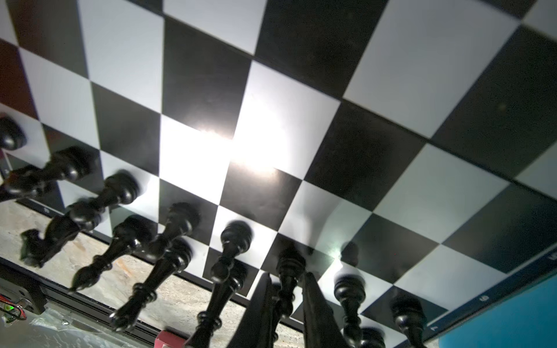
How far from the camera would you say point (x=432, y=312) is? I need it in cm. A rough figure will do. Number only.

10

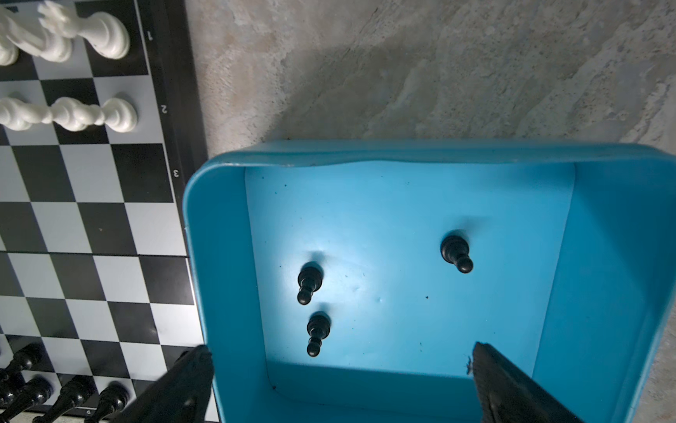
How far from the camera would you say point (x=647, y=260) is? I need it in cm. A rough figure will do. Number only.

10

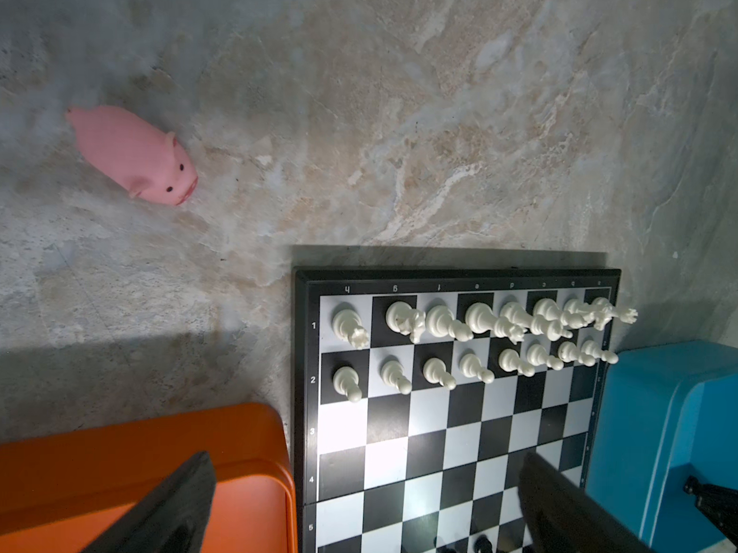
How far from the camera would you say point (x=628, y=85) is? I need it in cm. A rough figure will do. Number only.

27

